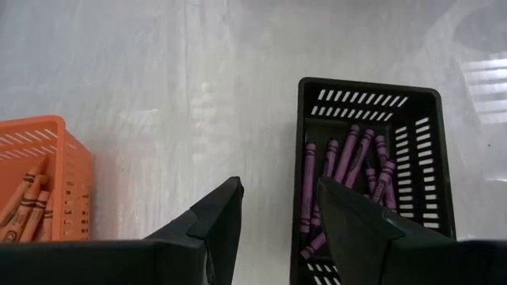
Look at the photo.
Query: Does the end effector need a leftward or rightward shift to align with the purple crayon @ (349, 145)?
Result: Right
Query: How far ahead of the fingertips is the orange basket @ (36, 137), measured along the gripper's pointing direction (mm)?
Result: 94 mm
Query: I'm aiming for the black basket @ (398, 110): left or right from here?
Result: Right
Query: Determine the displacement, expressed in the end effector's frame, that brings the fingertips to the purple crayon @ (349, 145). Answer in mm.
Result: Right: 75 mm, down: 25 mm, forward: 124 mm
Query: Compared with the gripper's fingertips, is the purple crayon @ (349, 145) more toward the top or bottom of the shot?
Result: Top
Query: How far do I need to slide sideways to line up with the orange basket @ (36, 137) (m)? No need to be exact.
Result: Left: 0.19 m
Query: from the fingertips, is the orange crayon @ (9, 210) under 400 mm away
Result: Yes
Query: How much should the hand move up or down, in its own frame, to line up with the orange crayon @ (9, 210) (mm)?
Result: Down: 66 mm
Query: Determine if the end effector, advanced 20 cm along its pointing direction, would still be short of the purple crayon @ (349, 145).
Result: No
